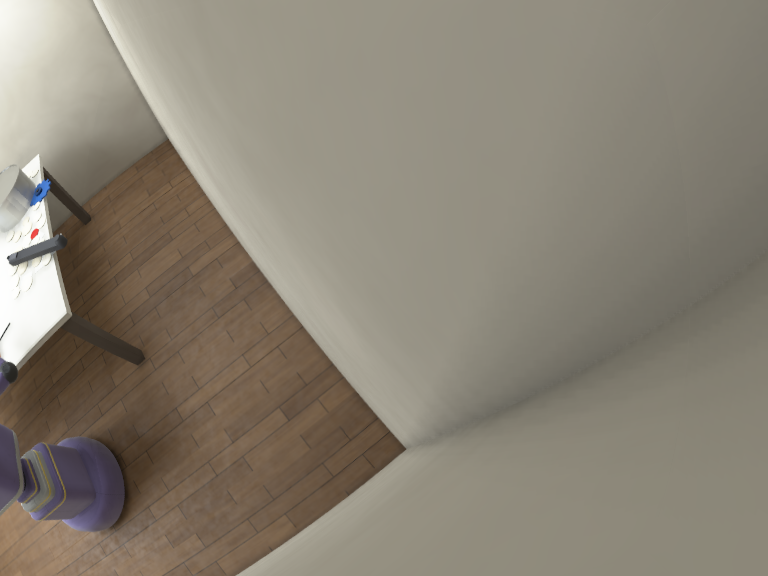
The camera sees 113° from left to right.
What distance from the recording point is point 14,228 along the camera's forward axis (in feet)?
5.11

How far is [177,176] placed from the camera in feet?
8.42

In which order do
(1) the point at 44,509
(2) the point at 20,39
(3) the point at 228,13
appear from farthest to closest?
(2) the point at 20,39, (1) the point at 44,509, (3) the point at 228,13

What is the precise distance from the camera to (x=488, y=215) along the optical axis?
0.09m

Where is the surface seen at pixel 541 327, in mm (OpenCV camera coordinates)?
(44, 11, 101)

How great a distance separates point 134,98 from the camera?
7.439 feet

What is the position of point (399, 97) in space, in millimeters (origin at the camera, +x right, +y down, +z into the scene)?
(4, -46, 86)

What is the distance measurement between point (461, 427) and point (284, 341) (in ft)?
6.05

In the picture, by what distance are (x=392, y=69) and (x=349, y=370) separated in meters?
1.05

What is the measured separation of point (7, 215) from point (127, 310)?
1.01 metres

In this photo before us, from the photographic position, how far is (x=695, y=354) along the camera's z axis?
3.8 centimetres

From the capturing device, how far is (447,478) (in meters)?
0.12

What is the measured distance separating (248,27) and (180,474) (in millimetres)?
2199

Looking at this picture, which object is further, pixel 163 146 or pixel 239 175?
pixel 163 146

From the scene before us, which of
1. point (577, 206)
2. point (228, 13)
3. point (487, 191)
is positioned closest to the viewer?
point (577, 206)

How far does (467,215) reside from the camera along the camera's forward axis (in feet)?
0.32

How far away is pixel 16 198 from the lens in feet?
4.91

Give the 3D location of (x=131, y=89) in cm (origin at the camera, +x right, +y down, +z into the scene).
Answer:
(-186.5, -146.6, 219.5)

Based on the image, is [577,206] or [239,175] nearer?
[577,206]

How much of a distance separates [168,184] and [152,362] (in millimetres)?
1356

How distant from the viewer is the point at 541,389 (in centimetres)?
12.6

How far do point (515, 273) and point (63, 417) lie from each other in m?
2.86
